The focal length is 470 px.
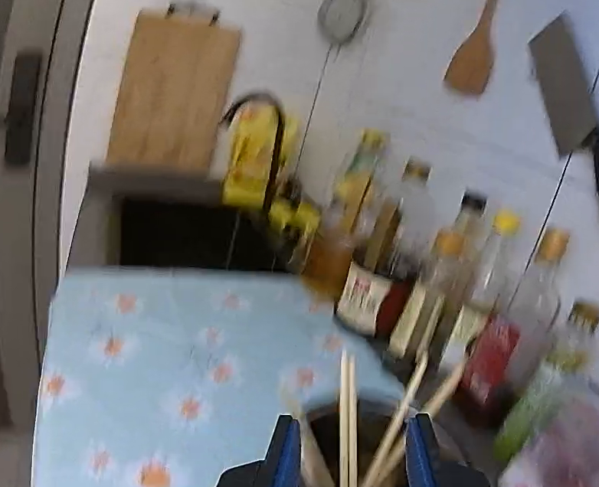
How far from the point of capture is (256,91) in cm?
113.3

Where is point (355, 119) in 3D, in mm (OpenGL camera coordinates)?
(112, 266, -980)

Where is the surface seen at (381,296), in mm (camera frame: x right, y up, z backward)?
(112, -72, -639)

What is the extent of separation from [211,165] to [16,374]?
85.1 centimetres

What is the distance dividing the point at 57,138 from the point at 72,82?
13.7 centimetres

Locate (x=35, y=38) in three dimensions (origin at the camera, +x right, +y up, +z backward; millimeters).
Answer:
(-618, 492, -903)

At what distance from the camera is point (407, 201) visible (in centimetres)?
63.4

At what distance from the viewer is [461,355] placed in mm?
544

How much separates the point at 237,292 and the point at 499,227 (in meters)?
0.390

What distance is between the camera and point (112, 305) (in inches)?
23.45

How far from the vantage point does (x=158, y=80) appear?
1.021 meters

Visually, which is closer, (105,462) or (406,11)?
(105,462)

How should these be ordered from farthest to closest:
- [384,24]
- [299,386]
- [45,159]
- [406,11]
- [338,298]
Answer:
[45,159], [384,24], [406,11], [338,298], [299,386]

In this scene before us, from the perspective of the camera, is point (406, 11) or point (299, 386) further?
point (406, 11)

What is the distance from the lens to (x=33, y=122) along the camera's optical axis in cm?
97.6

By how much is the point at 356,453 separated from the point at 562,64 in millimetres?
506

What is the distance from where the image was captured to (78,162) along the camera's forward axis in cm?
105.1

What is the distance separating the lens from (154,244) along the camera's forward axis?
43.01 inches

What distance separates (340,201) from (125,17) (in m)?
0.690

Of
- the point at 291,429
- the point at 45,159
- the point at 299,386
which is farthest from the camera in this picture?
the point at 45,159

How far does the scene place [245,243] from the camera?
1.122m

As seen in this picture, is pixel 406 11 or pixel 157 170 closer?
pixel 406 11

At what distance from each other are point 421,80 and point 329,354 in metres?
0.497
